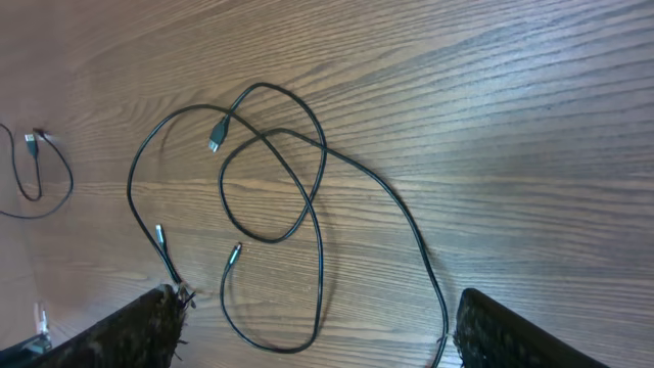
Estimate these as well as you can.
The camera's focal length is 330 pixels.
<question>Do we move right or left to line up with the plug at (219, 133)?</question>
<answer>Left.</answer>
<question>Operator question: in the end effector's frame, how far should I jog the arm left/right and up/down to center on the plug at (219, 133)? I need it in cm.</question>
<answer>Left by 13.4 cm / down by 4.5 cm.</answer>
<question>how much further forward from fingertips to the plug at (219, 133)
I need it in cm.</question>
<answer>Around 33.2 cm.</answer>
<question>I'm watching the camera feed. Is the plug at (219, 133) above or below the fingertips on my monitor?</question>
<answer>Above.</answer>
